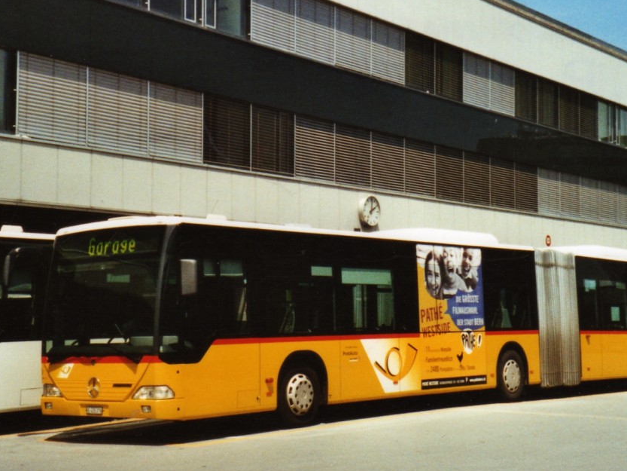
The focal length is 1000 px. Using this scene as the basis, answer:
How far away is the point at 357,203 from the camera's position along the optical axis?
95.7 ft

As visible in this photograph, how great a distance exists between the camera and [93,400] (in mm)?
12950

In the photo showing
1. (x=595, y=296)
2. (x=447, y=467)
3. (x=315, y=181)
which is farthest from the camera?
(x=315, y=181)

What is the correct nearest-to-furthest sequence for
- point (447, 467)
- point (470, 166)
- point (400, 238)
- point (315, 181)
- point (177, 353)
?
point (447, 467) < point (177, 353) < point (400, 238) < point (315, 181) < point (470, 166)

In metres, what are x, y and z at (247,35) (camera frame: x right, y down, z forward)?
(-1.70, -5.15, 25.62)

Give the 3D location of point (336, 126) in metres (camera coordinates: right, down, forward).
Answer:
(0.67, -3.11, 28.66)

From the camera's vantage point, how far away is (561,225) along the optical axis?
128 feet

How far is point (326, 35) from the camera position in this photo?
92.5 feet

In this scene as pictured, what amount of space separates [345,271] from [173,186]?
27.9 feet

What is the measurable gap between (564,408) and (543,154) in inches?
847

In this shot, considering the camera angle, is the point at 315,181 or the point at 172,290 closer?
the point at 172,290

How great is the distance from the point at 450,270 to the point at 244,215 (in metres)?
8.18

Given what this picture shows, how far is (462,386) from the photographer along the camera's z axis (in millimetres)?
18377

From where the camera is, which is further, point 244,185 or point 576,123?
point 576,123

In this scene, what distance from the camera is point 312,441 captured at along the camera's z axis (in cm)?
1293

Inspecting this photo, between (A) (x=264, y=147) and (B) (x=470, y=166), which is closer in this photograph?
(A) (x=264, y=147)

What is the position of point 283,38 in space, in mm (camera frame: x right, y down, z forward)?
(-808, -5270, 26738)

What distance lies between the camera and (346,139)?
29.0 m

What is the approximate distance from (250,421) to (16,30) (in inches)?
380

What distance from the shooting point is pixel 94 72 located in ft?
71.8

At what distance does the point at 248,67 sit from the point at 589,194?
20.2 m

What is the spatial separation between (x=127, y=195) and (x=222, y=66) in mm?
4659

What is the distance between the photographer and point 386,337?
16.7 meters
